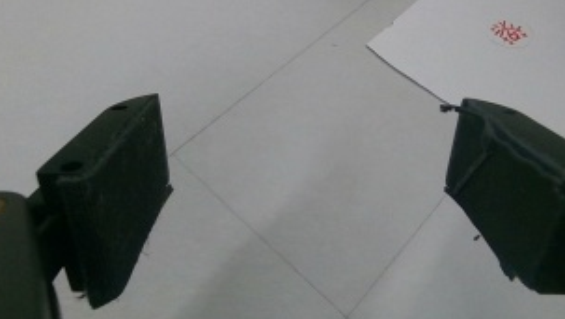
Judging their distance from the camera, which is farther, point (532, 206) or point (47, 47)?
point (47, 47)

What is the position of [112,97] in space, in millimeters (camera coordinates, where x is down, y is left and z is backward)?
(-28, 76, -181)

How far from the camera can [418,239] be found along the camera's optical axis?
0.148 metres

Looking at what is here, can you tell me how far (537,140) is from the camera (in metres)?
0.083

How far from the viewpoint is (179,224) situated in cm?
15.0

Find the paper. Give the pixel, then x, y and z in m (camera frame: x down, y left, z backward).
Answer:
(558, 56), at (-0.050, -0.134, -0.195)

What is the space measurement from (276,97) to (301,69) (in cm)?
2.0

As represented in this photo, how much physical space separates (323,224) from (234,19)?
11.8cm

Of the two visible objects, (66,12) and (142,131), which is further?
(66,12)

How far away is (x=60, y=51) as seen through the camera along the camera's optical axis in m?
0.195

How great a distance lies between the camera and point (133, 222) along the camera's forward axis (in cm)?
9.1

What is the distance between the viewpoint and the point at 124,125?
3.52 inches

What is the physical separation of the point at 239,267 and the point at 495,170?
89 mm

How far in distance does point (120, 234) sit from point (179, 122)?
3.81 inches

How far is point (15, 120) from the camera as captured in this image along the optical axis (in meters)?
0.174

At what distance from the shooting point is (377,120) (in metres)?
0.175

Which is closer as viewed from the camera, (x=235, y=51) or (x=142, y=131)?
(x=142, y=131)

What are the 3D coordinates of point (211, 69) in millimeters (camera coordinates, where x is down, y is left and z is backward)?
(-42, 33, -190)
